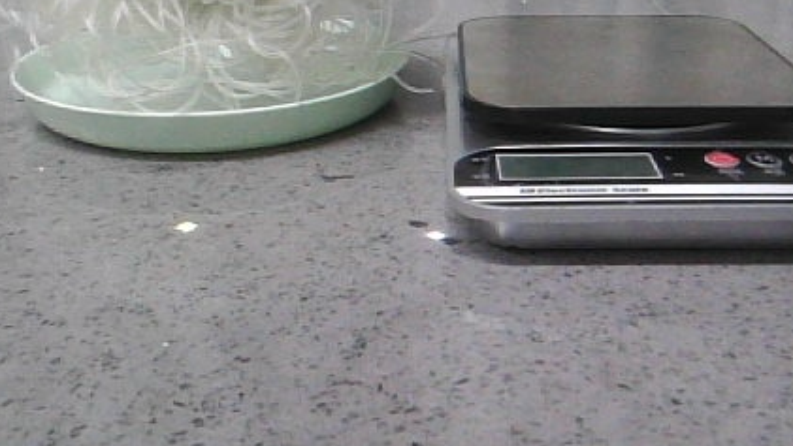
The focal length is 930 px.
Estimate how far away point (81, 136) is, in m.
0.382
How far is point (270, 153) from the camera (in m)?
0.384
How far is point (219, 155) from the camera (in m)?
0.377
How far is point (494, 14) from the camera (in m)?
0.771
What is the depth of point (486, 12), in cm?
77.2
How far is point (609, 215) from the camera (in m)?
0.284
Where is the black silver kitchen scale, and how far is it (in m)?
(622, 128), 0.340 m
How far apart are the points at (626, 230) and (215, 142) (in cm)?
17.4
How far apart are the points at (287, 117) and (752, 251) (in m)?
0.190
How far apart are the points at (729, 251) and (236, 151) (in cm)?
19.9
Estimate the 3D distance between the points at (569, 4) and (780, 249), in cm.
58.4
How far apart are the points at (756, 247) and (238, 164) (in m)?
0.205
